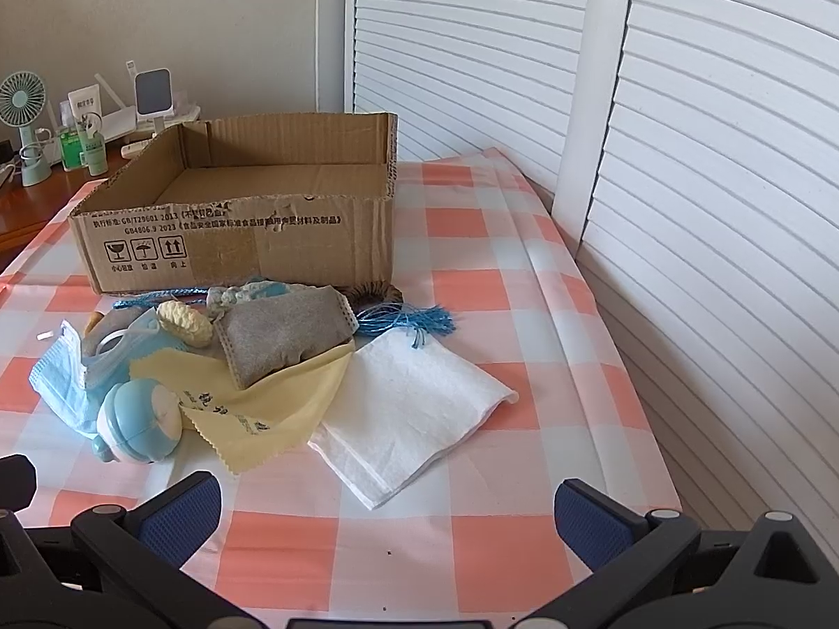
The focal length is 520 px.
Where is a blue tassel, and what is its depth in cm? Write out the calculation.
Position in the image: (381, 317)
Edge pixels: (358, 321), (454, 329)
Span in the image = √((454 − 358)² + (329 − 321)²) = 96 px
True span ≈ 6.5 cm
Depth = focal length × true span / span in the image = 520 × 6.5 / 96 = 35.2 cm
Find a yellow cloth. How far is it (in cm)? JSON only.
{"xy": [253, 424], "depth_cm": 27.6}
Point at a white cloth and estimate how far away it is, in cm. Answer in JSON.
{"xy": [405, 402], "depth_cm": 29.4}
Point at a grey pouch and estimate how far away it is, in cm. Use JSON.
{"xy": [269, 336], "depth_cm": 31.7}
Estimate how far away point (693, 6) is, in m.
0.276
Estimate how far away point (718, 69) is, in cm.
28.3
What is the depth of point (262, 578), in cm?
21.9
